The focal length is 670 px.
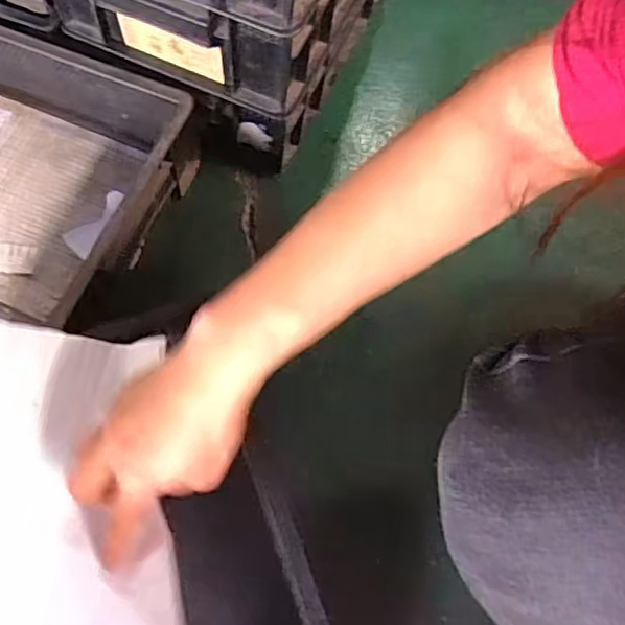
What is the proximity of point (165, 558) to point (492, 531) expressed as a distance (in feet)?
0.747

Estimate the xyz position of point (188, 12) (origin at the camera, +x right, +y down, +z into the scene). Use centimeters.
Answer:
(-9.8, -23.5, 48.4)

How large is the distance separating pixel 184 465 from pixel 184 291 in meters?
0.285

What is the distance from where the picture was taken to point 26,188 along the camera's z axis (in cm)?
65.7

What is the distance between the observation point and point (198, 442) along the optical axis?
0.377 m

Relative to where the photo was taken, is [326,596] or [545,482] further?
[326,596]

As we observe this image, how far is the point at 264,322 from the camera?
362 millimetres

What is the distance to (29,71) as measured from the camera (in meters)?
0.621

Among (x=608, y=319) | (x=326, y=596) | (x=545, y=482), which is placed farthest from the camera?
(x=326, y=596)

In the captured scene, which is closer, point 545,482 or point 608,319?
point 545,482

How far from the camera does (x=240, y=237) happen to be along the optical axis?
0.665m

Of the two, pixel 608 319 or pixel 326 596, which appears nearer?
pixel 608 319

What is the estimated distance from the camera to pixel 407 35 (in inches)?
30.01

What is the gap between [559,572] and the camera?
9.67 inches

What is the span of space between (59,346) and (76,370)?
0.074 feet

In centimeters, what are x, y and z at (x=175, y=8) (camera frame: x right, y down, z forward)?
(-10.9, -24.0, 48.6)

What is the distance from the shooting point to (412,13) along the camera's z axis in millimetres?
766

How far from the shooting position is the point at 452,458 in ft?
0.965

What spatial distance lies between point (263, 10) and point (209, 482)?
12.78 inches

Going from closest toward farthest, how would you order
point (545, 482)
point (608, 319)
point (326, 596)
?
point (545, 482) → point (608, 319) → point (326, 596)

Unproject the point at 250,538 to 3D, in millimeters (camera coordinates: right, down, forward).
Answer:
(-54, 173, 577)

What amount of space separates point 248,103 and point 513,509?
1.376 ft

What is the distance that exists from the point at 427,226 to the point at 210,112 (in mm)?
320
